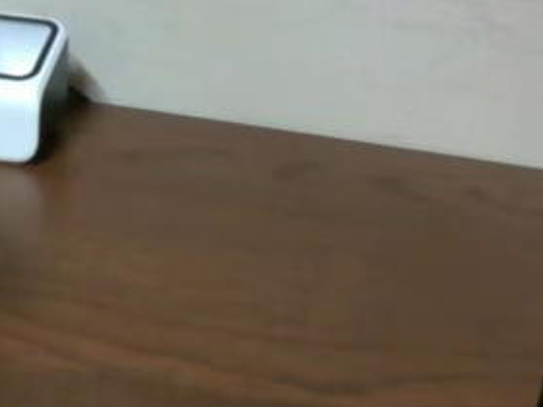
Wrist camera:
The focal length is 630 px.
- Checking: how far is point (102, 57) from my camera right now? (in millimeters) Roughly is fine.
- 592 millimetres
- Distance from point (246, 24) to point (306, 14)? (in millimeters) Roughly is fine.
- 54 millimetres
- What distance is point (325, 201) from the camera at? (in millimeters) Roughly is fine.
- 504 millimetres
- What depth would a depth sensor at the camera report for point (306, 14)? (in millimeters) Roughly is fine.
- 563 millimetres
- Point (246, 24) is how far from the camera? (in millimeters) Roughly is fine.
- 569 millimetres
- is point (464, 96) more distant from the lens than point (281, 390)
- yes
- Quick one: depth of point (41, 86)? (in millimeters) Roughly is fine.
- 467 millimetres
